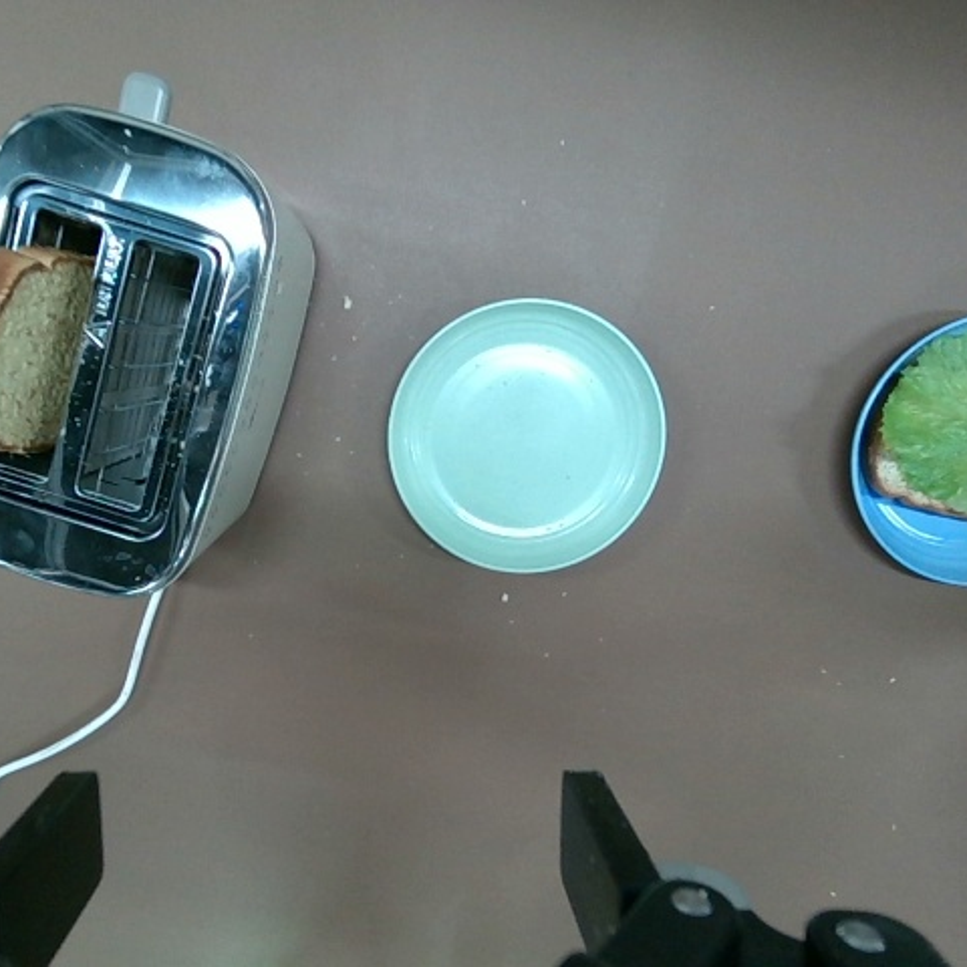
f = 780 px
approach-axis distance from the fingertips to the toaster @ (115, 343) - 25.7 cm
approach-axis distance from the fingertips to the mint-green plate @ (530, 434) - 42.2 cm
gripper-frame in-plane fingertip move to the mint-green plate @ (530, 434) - right 11.9 cm / up 6.8 cm
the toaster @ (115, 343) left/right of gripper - left
